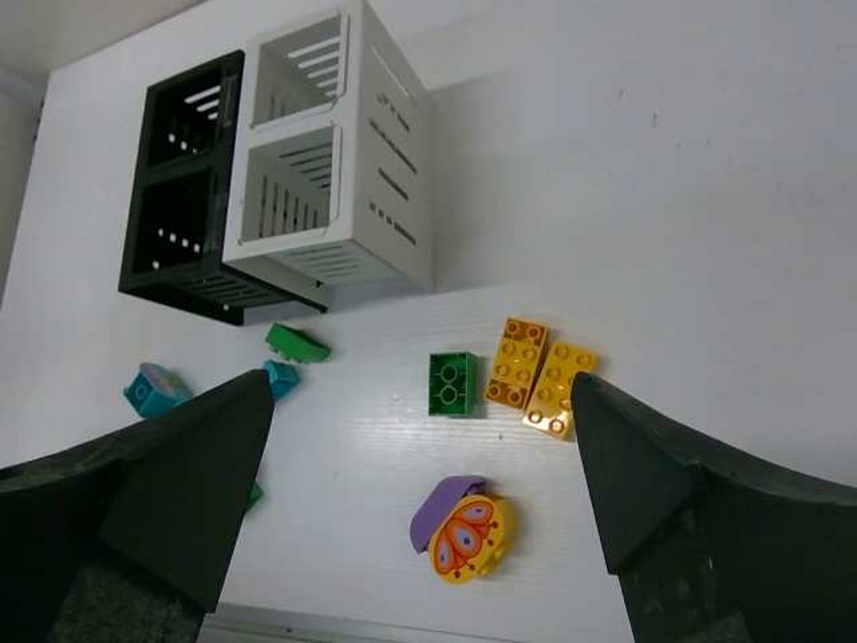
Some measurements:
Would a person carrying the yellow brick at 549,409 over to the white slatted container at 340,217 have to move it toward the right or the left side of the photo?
left
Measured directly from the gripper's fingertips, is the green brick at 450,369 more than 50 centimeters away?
no
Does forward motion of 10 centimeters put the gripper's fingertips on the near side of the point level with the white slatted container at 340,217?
yes
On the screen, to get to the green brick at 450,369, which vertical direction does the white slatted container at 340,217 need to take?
down
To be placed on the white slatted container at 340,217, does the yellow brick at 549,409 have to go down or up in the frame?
up
